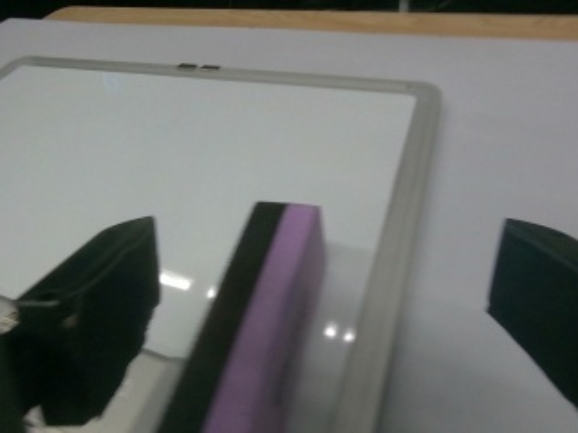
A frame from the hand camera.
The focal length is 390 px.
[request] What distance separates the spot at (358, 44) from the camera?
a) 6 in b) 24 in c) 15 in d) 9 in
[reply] c) 15 in
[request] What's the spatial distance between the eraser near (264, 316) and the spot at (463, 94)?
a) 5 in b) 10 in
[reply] b) 10 in
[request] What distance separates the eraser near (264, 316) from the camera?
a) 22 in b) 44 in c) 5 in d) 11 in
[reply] c) 5 in
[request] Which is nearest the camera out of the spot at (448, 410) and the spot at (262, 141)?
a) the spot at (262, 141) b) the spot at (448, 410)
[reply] b) the spot at (448, 410)
